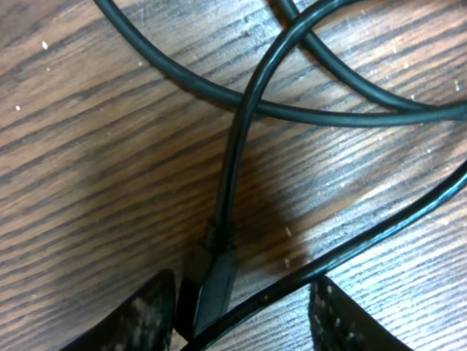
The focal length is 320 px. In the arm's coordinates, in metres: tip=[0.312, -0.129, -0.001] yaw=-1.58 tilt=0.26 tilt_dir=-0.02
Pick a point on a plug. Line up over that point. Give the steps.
Plug: pixel (212, 283)
Where the gripper would land: (244, 285)
Error right in the picture ≈ -0.009 m
Error up in the picture ≈ 0.004 m
Picture right, in the arm's axes = (cos(yaw), sin(yaw)) = (cos(-1.58), sin(-1.58)) = (-0.009, -1.000)
Picture up, in the arm's axes = (-sin(yaw), cos(yaw)) = (1.000, -0.009)
Move = error right * picture right + error up * picture up = -0.009 * (-0.009, -1.000) + 0.004 * (1.000, -0.009) = (0.004, 0.009) m
Goal = tip + move = (0.312, -0.129) + (0.004, 0.009) = (0.316, -0.120) m
Distance to move = sqrt(0.004^2 + 0.009^2) = 0.010 m
Lined up before moving (within 0.02 m)? 0.010 < 0.02, so yes
